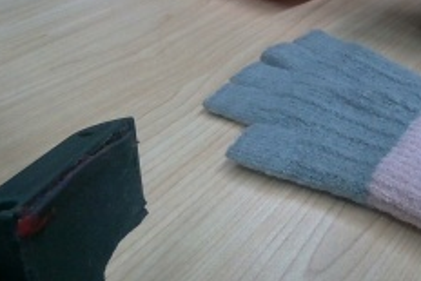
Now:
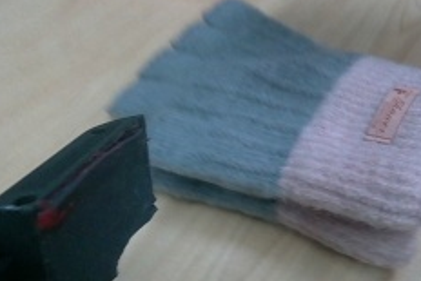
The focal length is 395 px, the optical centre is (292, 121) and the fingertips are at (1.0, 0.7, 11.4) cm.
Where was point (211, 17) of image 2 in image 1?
[298, 39]
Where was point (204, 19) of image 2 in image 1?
[291, 39]
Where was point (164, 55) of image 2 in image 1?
[252, 65]
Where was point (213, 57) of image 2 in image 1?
[299, 68]
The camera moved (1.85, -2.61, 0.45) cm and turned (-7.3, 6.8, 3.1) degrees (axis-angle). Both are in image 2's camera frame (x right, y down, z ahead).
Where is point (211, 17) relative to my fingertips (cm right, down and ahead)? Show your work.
Same point in image 1: (298, 39)
Lens distortion: small
Without the rotation = (298, 39) rotated by (7.3, -6.8, -3.1) degrees = (244, -15)
Shift in x = 244 - 211 = 33 px
Pixels from centre = 244 - 292 = -48 px
Depth = (focal length · move right - pixels from centre · move ahead) / shift = (395 · 1.85 - (-48) · 0.45) / 33 = (730.75 - (-21.6)) / 33 = 752.35 / 33 = 22.8 cm
Right of the camera = (x - centre x) · depth / focal length = (211 - 292) · 22.8 / 395 = -4.7 cm
Down from the camera = (y - centre y) · depth / focal length = (17 - 121) · 22.8 / 395 = -6.0 cm
From the fingertips = (right, down, depth) - fingertips = (-4.7, -6.0, 22.8) - (1.0, 0.7, 11.4) = (-5.7, -6.7, 11.4) cm
Is that point where the fingertips would close? no
